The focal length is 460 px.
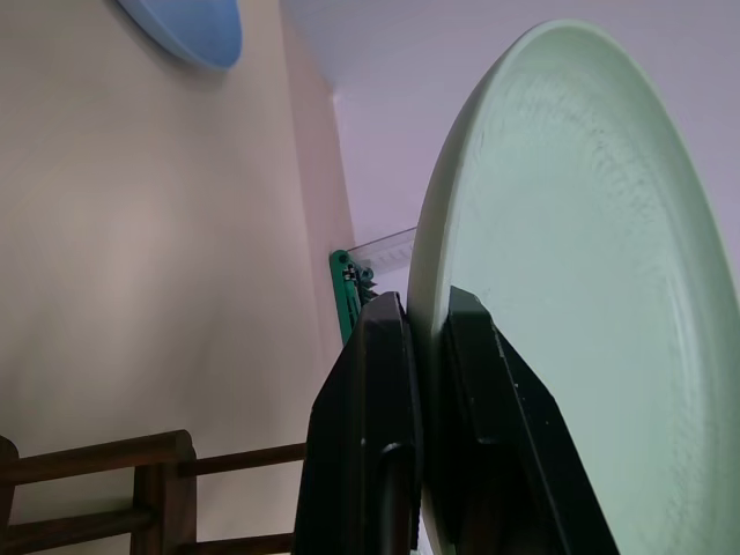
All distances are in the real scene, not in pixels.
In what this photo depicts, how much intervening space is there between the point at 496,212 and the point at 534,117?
37mm

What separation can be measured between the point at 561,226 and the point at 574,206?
0.039 ft

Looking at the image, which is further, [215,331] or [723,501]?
[215,331]

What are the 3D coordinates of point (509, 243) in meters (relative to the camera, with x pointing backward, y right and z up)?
(-0.137, 0.043, 0.010)

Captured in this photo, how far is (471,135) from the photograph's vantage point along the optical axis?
87 mm

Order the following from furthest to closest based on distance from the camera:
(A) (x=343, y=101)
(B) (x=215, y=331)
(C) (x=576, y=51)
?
(A) (x=343, y=101) → (B) (x=215, y=331) → (C) (x=576, y=51)

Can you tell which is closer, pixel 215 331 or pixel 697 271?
pixel 697 271

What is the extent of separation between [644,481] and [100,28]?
35.9cm

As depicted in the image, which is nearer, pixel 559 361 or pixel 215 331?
pixel 559 361

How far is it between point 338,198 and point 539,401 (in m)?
0.640

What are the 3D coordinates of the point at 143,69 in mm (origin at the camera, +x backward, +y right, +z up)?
(-301, -146, 138)

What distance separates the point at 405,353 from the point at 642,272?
0.164 metres

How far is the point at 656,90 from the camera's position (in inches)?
6.82

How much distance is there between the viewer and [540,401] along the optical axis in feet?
0.216

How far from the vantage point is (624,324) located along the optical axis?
0.181m

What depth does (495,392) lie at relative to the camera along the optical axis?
2.53 inches

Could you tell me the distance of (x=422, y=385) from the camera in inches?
2.94

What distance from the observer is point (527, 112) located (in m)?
0.141

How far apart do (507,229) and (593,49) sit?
0.068m

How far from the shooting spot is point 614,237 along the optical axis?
7.09 inches

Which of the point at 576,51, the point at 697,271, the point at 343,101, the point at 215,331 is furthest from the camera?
the point at 343,101

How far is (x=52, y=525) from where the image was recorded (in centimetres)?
17.3

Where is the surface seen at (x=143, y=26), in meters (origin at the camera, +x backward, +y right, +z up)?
(-0.294, -0.143, 0.163)
